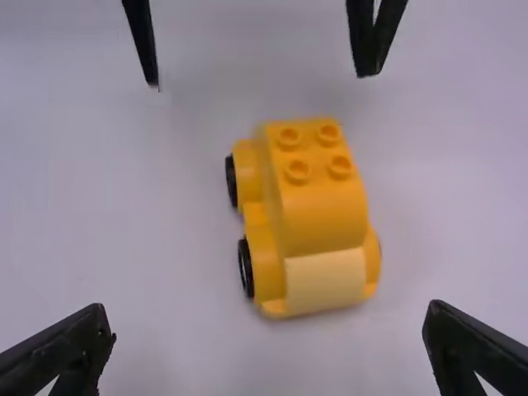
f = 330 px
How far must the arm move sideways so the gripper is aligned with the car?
right by 0.019 meters
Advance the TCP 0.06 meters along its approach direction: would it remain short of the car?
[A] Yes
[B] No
[B] No
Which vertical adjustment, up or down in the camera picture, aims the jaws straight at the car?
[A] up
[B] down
[A] up
